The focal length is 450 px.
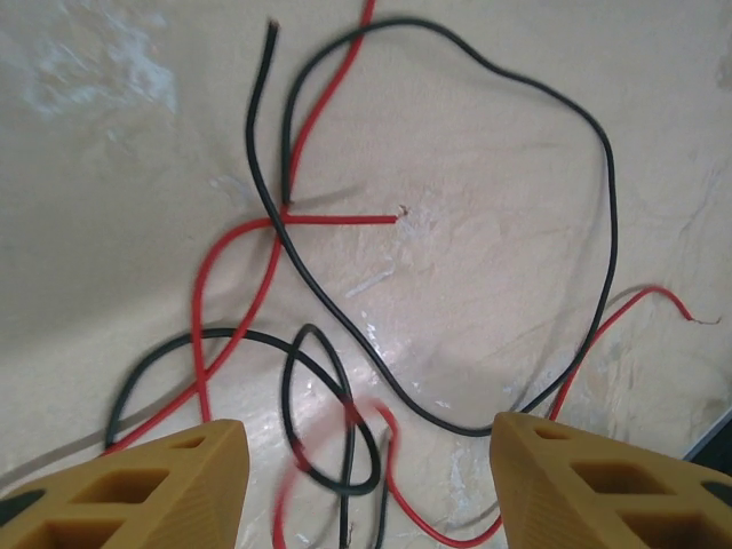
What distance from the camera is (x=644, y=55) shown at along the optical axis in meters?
0.261

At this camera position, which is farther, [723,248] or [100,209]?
[723,248]

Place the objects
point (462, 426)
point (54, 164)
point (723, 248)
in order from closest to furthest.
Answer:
point (54, 164) → point (462, 426) → point (723, 248)

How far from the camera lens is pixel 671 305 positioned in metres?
0.292

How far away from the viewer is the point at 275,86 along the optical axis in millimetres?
161

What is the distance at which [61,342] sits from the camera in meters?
0.135

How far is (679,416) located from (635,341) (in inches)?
3.23

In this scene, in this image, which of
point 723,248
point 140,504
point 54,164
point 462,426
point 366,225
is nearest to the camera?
point 140,504

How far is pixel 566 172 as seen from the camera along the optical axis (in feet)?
0.774

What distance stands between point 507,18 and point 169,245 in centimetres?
18.4

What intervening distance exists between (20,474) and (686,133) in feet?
1.253

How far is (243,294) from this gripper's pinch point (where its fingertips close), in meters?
0.084

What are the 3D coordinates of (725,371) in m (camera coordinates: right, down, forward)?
(0.275, 0.075, 0.332)

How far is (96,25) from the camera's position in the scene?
0.440ft

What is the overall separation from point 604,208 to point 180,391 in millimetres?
238

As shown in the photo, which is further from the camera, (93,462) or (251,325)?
(251,325)

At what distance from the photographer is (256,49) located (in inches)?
6.18

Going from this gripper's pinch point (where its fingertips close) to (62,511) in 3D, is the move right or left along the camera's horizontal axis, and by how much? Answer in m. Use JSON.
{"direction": "left", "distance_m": 0.041}

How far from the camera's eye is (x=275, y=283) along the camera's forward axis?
0.166m

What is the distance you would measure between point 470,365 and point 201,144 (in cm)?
15.1

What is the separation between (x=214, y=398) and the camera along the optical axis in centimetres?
15.8

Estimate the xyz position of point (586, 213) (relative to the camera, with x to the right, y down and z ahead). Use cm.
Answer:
(12.5, -3.2, 24.6)

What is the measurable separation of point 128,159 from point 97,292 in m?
0.043

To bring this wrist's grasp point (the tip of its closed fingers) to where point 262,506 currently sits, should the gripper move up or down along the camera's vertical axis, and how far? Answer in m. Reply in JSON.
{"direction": "down", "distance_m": 0.055}

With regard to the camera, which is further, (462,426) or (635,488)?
(462,426)

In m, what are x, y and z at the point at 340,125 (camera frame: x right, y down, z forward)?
(-0.008, -0.057, 0.174)

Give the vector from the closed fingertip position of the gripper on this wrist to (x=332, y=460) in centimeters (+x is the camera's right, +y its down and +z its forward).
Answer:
(-1.3, 4.3, 8.8)
